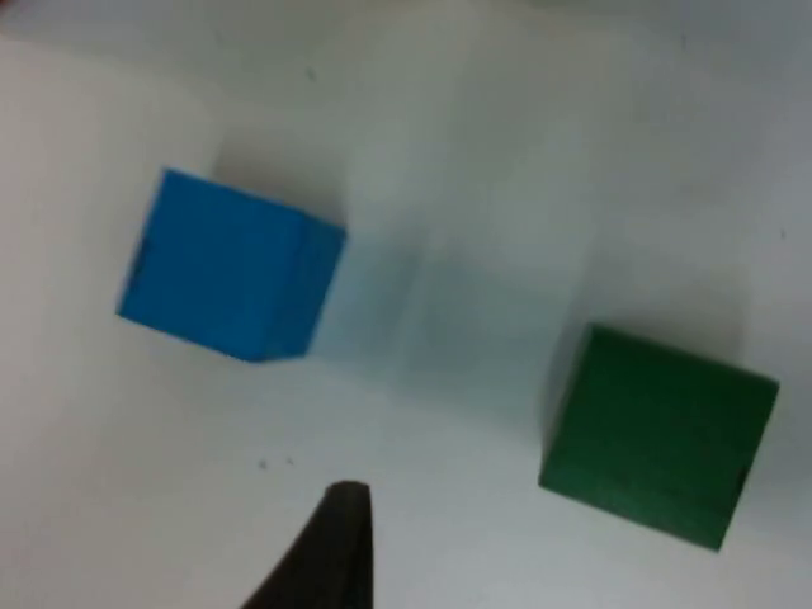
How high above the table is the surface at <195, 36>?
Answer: Approximately 0.0 cm
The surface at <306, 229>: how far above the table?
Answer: Approximately 4.5 cm
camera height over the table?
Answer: Approximately 26.3 cm
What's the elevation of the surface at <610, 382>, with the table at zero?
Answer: Approximately 4.7 cm
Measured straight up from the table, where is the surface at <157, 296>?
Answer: Approximately 4.9 cm
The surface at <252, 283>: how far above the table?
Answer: Approximately 4.9 cm
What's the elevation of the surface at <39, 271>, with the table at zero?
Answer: Approximately 0.0 cm
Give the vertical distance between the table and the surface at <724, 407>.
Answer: Approximately 4.7 cm
